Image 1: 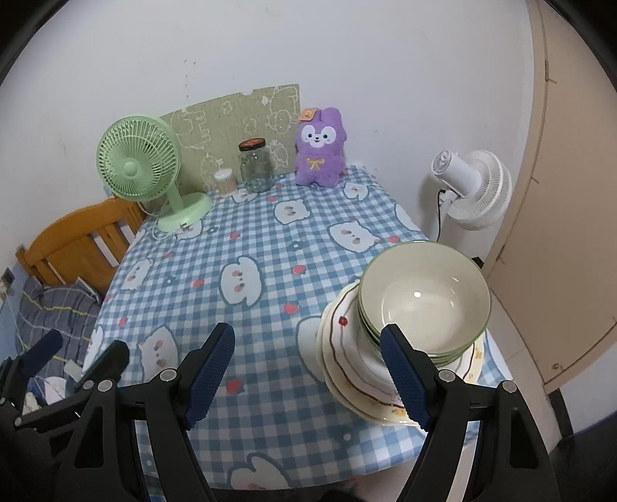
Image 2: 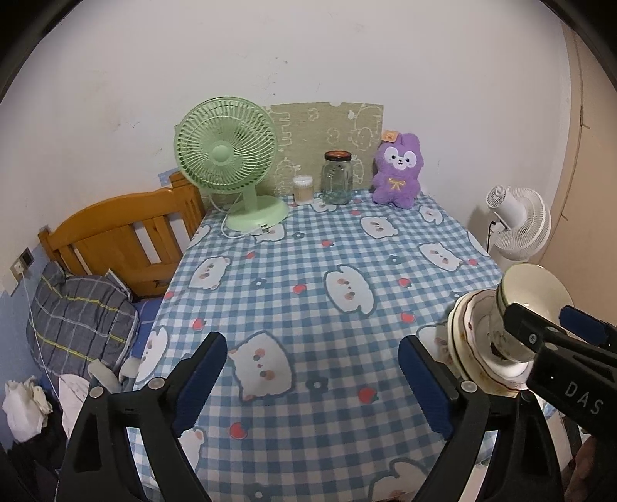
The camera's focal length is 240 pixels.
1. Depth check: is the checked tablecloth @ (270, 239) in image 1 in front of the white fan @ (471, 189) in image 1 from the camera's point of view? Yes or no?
Yes.
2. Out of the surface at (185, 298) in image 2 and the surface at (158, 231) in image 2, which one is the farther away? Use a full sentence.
From the camera's viewpoint, the farther of the surface at (185, 298) in image 2 and the surface at (158, 231) in image 2 is the surface at (158, 231) in image 2.
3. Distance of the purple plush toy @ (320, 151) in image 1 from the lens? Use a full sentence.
The range from the camera to the purple plush toy @ (320, 151) in image 1 is 554 mm.
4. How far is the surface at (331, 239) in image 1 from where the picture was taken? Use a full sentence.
The surface at (331, 239) in image 1 is at a depth of 455 mm.
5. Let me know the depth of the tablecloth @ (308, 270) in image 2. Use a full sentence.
The tablecloth @ (308, 270) in image 2 lies at roughly 437 mm from the camera.
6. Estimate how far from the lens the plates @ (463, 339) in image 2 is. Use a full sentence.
The distance between the camera and the plates @ (463, 339) in image 2 comes out to 252 mm.
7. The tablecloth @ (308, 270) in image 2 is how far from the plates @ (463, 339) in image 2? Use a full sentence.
A straight line from the plates @ (463, 339) in image 2 to the tablecloth @ (308, 270) in image 2 would be 287 mm long.
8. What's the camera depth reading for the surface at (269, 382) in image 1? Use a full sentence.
The image puts the surface at (269, 382) in image 1 at a depth of 270 mm.
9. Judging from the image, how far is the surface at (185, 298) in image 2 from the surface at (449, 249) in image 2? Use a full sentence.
The estimated distance from the surface at (449, 249) in image 2 to the surface at (185, 298) in image 2 is 557 mm.
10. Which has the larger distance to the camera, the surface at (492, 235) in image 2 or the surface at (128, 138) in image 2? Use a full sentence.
Comparing the surface at (128, 138) in image 2 and the surface at (492, 235) in image 2, the more distant object is the surface at (492, 235) in image 2.
